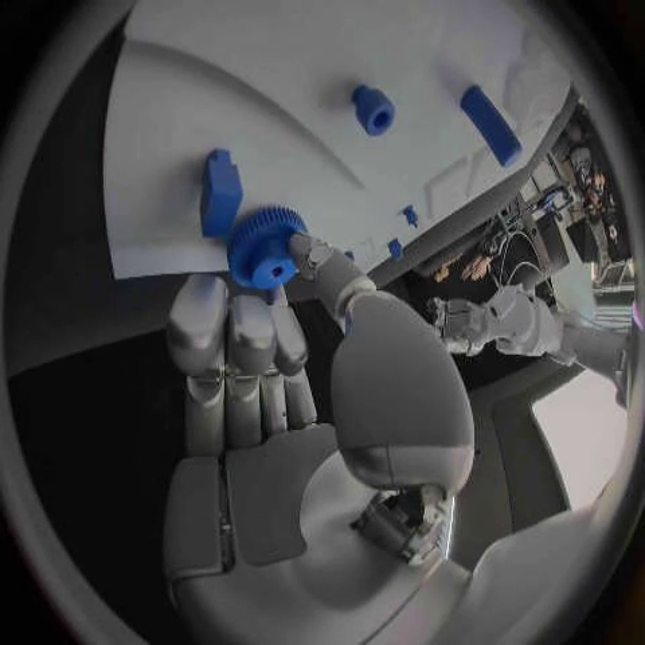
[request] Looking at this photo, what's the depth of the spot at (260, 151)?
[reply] In this image, the depth of the spot at (260, 151) is roughly 6.8 centimeters.
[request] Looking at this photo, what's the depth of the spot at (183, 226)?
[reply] In this image, the depth of the spot at (183, 226) is roughly 8.1 centimeters.
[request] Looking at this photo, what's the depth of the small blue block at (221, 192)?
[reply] In this image, the depth of the small blue block at (221, 192) is roughly 5.2 centimeters.
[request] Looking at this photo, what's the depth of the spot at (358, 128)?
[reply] In this image, the depth of the spot at (358, 128) is roughly 7.1 centimeters.
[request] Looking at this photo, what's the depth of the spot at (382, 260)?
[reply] In this image, the depth of the spot at (382, 260) is roughly 33.9 centimeters.
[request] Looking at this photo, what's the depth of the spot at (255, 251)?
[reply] In this image, the depth of the spot at (255, 251) is roughly 12.3 centimeters.
